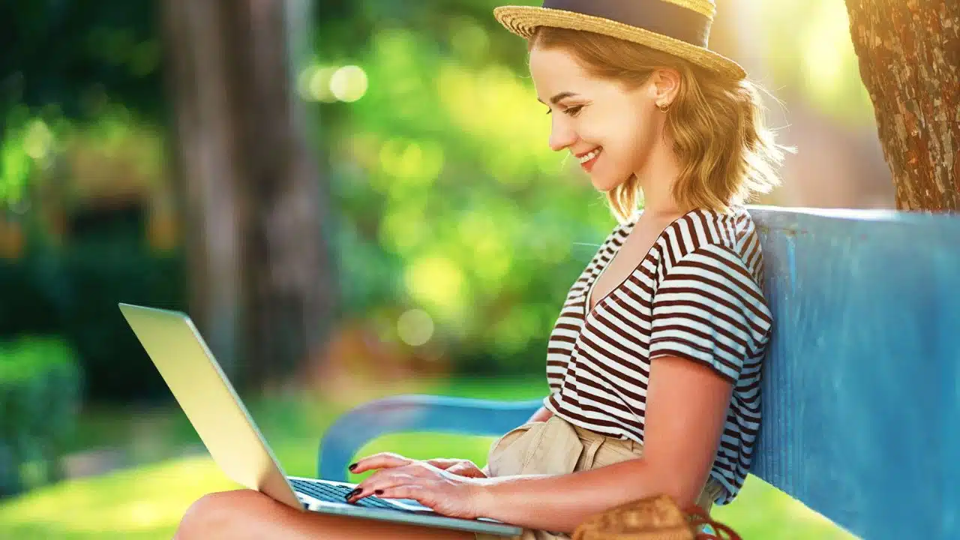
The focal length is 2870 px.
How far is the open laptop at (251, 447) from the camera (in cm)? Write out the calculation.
Endpoints: (119, 303), (476, 531)
Real size ≈ 41.7 cm
Size in the image = √((476 - 119)² + (531 - 303)²) = 424 px
Depth = focal length · real size / size in the image = 2870 · 41.7 / 424 = 282.3 cm
